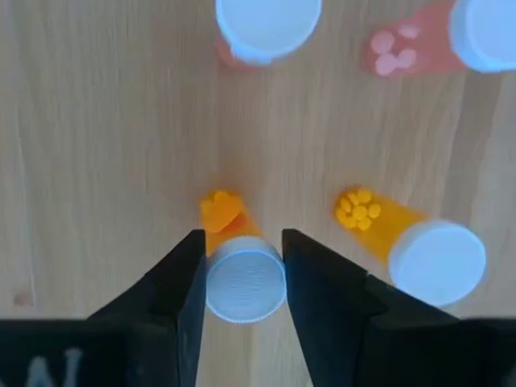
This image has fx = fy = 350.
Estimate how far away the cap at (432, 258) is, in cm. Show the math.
Real span ≈ 2.7 cm
Opposite edges: (398, 241), (478, 281)
Span in pixels = sqrt((478 - 398)^2 + (281 - 241)^2) = 89 px
Distance = focal length * real span / span in pixels = 350 * 2.7 / 89 = 10.6 cm
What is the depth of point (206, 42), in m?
0.145
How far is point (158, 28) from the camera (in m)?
0.144
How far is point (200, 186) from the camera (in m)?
0.160
